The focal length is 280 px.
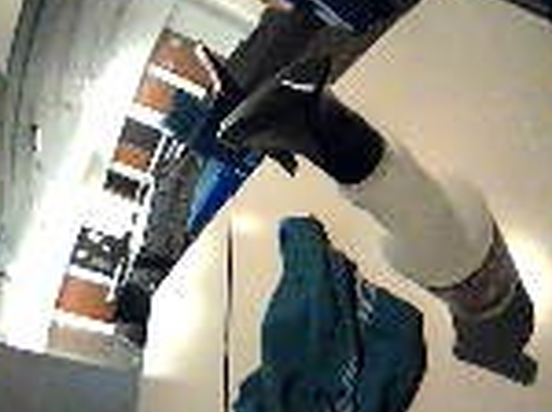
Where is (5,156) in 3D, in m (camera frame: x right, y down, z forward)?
(-3.567, -0.985, 2.835)

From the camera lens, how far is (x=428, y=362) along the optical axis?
0.24 meters

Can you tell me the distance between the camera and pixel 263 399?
38.0 centimetres

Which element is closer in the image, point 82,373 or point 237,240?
point 237,240

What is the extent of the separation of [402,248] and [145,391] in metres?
1.26

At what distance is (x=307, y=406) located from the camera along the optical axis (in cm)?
29.4

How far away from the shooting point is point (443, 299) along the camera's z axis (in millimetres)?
208

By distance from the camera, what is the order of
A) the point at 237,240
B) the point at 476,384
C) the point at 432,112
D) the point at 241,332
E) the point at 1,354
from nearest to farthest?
1. the point at 476,384
2. the point at 432,112
3. the point at 241,332
4. the point at 237,240
5. the point at 1,354

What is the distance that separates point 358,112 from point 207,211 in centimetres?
183.5

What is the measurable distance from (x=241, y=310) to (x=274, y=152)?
19.87 inches

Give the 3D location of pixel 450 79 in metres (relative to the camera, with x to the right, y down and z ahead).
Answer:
(0.271, -0.214, 0.399)

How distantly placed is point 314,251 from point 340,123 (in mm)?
320

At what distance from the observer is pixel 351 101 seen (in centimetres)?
60.3

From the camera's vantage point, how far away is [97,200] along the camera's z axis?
206.48 inches

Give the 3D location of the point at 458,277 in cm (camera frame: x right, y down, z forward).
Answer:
(12.1, 3.9, 16.3)

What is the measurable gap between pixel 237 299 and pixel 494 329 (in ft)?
1.72

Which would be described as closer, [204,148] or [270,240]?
[270,240]

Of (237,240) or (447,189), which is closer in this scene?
(447,189)

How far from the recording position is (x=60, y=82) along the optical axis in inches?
149.96

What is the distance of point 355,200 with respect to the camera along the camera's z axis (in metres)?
0.15

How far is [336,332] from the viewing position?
0.33m

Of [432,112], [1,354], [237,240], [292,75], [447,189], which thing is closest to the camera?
[292,75]

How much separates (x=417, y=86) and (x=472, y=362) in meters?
0.43
